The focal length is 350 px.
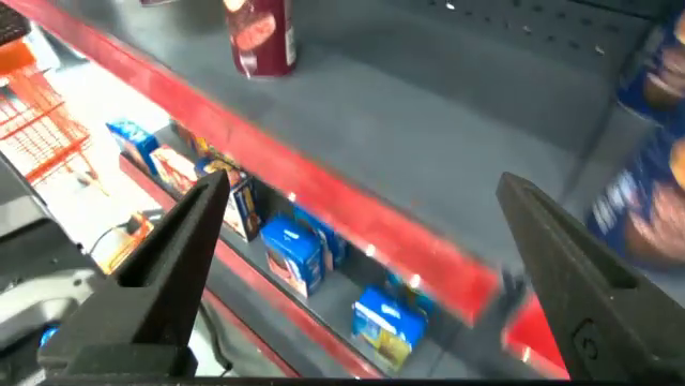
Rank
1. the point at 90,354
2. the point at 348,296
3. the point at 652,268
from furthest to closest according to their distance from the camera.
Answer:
1. the point at 348,296
2. the point at 652,268
3. the point at 90,354

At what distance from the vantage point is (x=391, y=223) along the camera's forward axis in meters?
0.26

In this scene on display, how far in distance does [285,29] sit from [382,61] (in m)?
0.11

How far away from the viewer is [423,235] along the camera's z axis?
0.24 m

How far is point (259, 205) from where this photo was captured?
25.77 inches

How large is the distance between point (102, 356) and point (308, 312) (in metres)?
0.56

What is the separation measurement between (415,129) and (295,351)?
2.052ft

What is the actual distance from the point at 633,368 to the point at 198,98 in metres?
0.36

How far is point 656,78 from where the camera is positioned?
0.923ft

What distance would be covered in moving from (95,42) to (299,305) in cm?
47.3

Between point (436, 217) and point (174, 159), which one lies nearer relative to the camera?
point (436, 217)

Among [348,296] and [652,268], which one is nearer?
[652,268]

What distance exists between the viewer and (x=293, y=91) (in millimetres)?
344

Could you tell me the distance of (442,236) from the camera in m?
0.24

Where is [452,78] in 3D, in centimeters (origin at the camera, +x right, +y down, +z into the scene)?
(11.1, -11.3, 34.9)

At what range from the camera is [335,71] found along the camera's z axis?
1.185 ft

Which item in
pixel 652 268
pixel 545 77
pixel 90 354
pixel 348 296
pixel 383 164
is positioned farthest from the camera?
pixel 348 296

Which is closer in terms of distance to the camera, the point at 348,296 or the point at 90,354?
the point at 90,354

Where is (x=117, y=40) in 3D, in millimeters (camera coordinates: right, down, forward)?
(-260, -176, 403)

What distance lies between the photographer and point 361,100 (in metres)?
0.33

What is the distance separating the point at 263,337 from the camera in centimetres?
78.2

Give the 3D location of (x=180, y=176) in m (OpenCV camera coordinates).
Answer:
(-0.319, -0.031, 0.693)

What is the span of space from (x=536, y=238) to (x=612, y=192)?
6.62 inches
